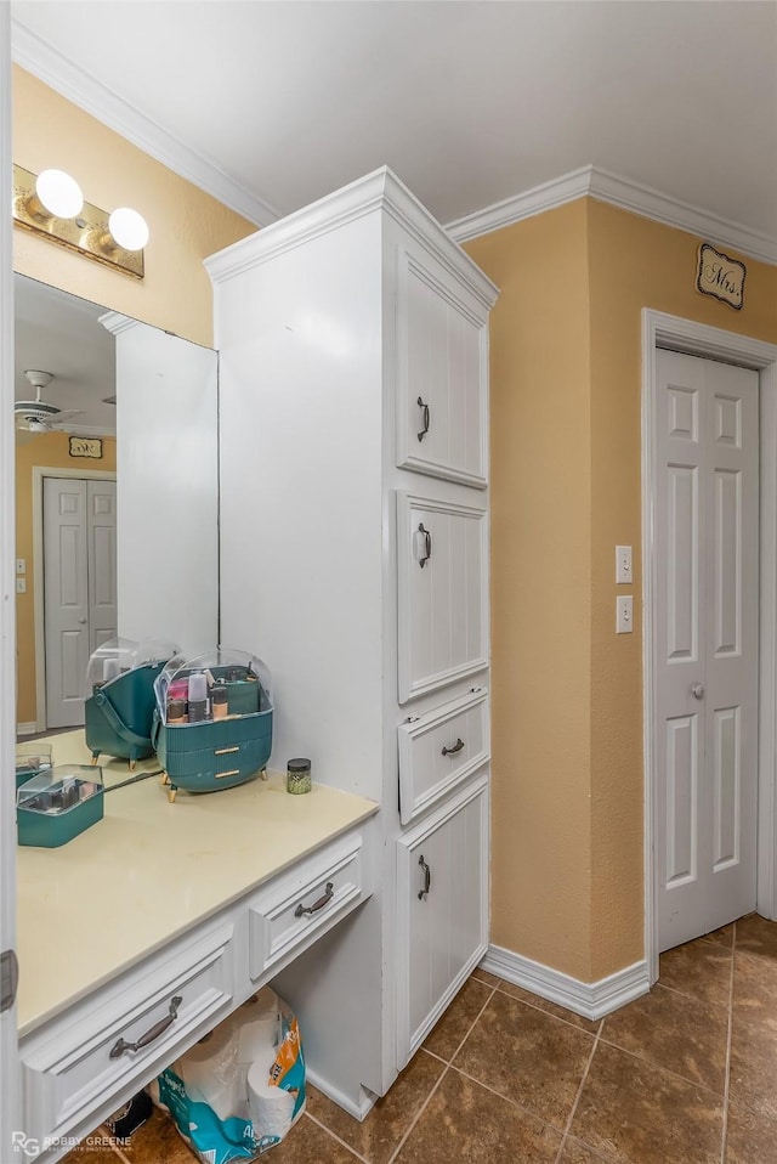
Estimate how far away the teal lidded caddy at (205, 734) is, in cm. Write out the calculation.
Opposite edges: (217, 649), (217, 792)
Physical size ≈ 34.6 cm
Size in the image = 792 − 649 = 143 px
Focal length ≈ 560 px
Distance = focal length × physical size / size in the image = 560 × 34.6 / 143 = 135.5 cm
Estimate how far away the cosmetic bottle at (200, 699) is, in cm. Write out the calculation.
Opposite edges: (197, 671), (199, 721)
Physical size ≈ 12.0 cm
Size in the image = √((199 − 197)² + (721 − 671)²) = 50 px
Distance = focal length × physical size / size in the image = 560 × 12.0 / 50 = 134.4 cm
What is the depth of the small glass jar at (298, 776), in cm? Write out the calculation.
Opposite edges: (298, 757), (298, 795)
Physical size ≈ 9.2 cm
Size in the image = 795 − 757 = 38 px
Distance = focal length × physical size / size in the image = 560 × 9.2 / 38 = 135.6 cm
